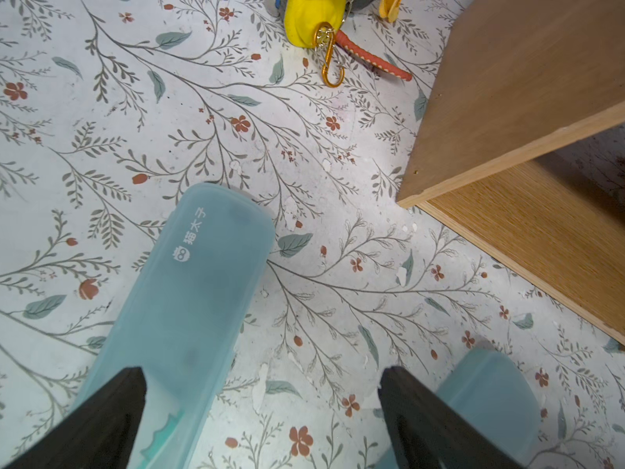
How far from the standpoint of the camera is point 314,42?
0.228 m

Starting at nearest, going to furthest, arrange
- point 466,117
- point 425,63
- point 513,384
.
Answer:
point 466,117, point 513,384, point 425,63

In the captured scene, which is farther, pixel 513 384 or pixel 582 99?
pixel 513 384

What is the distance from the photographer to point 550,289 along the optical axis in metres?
0.293

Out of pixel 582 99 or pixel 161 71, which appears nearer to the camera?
pixel 582 99

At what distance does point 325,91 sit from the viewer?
256mm

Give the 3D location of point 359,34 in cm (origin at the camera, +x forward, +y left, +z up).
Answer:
(28.7, -4.8, 19.8)

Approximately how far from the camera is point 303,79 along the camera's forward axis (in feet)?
0.814

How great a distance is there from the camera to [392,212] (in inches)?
10.19

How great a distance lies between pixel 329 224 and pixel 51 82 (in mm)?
234

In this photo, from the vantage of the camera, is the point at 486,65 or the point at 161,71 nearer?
the point at 161,71

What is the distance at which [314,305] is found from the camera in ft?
0.693

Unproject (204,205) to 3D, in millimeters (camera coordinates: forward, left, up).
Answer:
(171, 75, 19)

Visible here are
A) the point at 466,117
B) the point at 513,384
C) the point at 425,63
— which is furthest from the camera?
the point at 425,63

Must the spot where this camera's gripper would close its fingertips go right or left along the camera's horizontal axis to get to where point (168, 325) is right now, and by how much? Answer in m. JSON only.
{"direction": "left", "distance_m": 0.073}

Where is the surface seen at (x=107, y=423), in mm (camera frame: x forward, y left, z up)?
(63, 56, -48)

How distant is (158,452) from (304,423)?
0.097 meters

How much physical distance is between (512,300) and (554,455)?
0.415ft

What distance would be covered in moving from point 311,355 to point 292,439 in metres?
0.054

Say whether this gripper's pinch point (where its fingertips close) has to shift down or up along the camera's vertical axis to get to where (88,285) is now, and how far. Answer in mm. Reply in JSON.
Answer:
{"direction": "up", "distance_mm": 18}

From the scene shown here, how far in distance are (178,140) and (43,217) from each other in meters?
0.103

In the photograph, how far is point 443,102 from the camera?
0.274 meters

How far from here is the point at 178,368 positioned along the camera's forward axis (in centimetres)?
14.8

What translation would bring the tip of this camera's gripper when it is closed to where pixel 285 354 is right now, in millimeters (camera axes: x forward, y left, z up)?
(101, 6, -34)

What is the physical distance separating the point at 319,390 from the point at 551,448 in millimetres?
231

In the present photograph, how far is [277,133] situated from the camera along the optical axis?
8.93 inches

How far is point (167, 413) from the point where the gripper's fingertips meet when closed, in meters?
0.096
